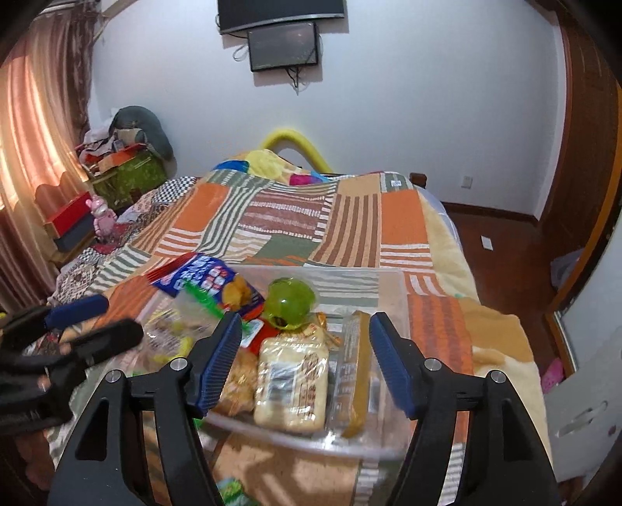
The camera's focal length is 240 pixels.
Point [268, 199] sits 58.5 centimeters from the camera.
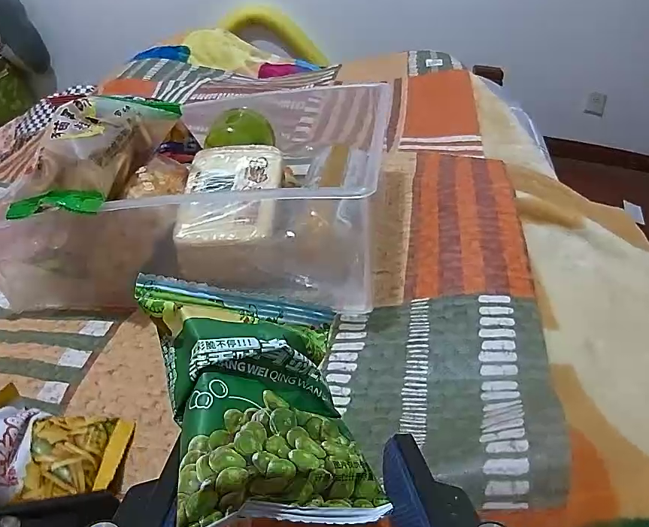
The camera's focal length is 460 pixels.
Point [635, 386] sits 17.2 centimeters from the camera.
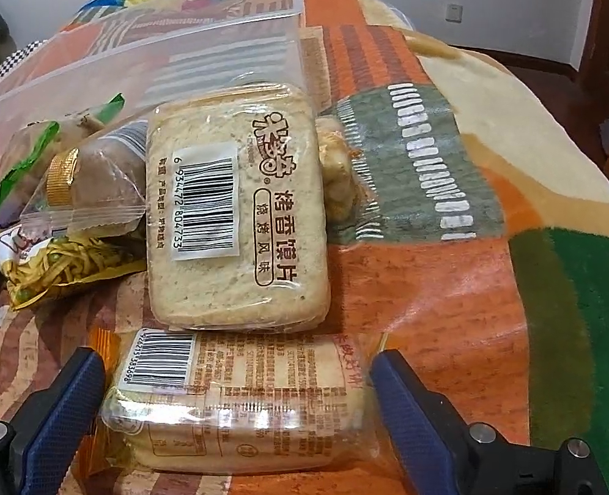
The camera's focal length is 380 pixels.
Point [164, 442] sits 8.6 centimeters from the camera.
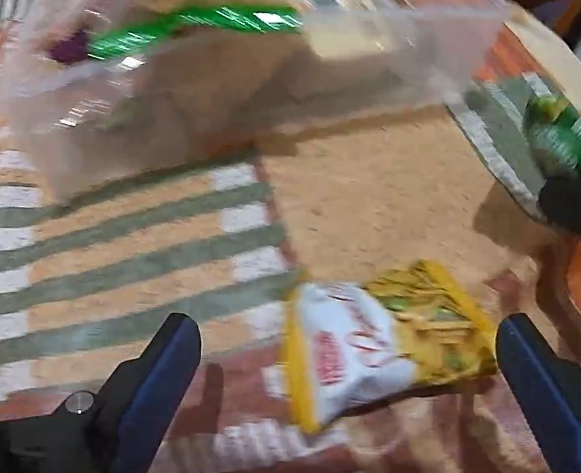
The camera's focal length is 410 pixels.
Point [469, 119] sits 22.2 centimeters from the camera.
